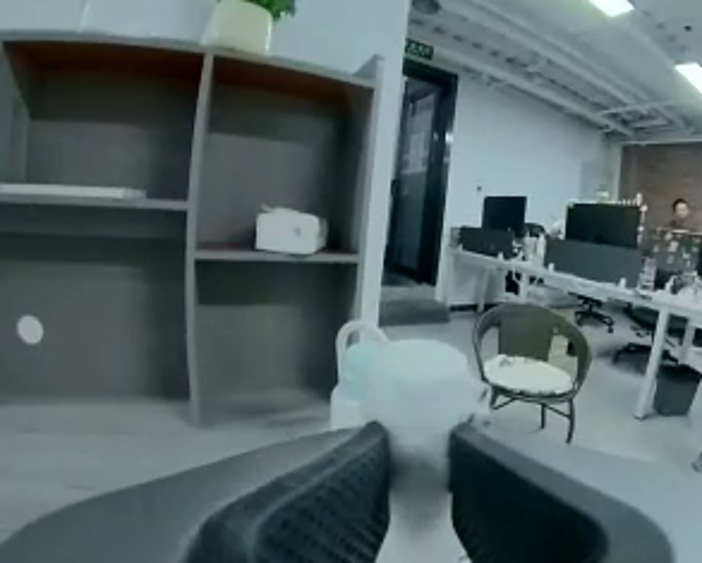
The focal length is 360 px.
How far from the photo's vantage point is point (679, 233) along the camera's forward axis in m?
1.622

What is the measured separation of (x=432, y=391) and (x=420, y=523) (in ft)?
0.167

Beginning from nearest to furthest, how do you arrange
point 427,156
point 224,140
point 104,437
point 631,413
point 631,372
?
point 104,437, point 224,140, point 631,413, point 631,372, point 427,156

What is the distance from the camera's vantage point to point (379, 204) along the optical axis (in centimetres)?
67.4

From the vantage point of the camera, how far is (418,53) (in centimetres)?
255.9

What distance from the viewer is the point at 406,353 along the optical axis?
4.48 inches

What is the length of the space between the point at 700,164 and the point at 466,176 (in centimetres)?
311.2

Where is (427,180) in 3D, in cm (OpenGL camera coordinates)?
(80.3, 107.8, -369.5)

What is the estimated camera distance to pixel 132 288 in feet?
1.869

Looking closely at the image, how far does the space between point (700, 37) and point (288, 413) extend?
3.706 m

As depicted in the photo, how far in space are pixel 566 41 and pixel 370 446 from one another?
139.89 inches

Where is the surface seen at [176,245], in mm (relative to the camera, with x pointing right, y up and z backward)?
(-287, 56, -576)

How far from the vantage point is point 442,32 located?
9.485 feet

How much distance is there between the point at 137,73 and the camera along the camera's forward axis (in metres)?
0.475

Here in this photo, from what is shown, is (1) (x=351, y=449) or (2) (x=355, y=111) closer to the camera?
(1) (x=351, y=449)

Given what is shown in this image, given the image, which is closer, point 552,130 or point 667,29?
point 667,29

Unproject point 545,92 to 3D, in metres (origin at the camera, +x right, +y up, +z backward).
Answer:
(2.085, 2.089, -3.288)

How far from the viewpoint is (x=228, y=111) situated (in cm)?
55.1

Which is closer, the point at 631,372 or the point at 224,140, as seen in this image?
the point at 224,140

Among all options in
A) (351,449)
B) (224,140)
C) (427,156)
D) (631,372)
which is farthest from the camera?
(427,156)

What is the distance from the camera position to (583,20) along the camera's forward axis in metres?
2.057

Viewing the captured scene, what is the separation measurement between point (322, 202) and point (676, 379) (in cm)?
237.9

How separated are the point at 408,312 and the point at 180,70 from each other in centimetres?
317.0
